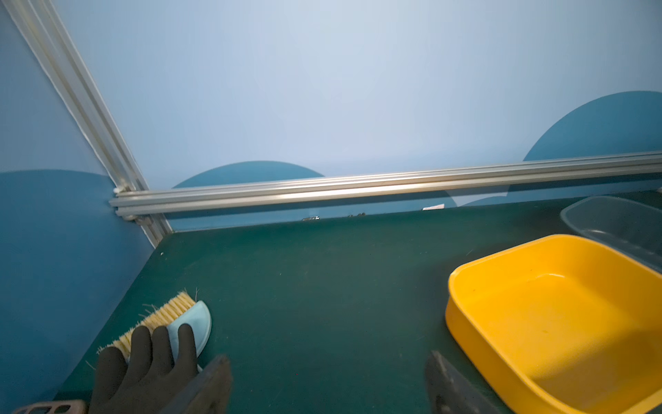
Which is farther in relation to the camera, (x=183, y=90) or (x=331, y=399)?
(x=183, y=90)

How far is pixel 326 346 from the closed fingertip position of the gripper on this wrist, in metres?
0.202

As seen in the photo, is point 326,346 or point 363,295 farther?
point 363,295

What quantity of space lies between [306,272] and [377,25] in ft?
1.157

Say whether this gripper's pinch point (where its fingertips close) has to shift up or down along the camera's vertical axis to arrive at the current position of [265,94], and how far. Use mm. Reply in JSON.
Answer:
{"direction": "up", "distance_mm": 238}

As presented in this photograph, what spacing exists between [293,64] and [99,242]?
399 millimetres

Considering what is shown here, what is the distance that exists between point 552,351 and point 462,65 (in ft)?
1.256

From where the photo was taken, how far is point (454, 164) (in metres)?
0.460

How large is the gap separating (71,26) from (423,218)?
60.2 cm

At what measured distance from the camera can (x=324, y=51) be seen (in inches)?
13.52

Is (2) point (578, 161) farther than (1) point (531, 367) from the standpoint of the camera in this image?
Yes

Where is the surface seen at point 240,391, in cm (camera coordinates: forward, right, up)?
(24.5, -9.2, -17.0)

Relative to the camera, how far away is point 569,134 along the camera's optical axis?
44.4cm

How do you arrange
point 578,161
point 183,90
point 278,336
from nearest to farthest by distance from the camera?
1. point 278,336
2. point 183,90
3. point 578,161

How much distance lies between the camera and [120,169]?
1.311 feet

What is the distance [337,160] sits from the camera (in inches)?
17.31

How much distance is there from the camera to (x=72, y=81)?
12.96 inches

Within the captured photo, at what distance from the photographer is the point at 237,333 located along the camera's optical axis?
0.293 meters

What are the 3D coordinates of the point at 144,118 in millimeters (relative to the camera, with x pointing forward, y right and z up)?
(379, -299, 155)

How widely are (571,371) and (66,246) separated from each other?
2.074 feet

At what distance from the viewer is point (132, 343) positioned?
9.91 inches

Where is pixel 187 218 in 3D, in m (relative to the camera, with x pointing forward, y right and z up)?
(0.470, -0.284, 0.002)

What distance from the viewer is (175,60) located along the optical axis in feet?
1.118

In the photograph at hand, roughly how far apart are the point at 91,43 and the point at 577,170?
0.826 metres

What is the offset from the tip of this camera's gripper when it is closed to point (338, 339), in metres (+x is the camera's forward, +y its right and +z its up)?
(0.185, 0.013, -0.086)

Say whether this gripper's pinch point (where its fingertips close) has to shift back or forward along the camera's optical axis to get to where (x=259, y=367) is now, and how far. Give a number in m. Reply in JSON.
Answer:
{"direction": "forward", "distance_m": 0.166}

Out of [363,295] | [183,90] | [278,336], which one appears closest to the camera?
[278,336]
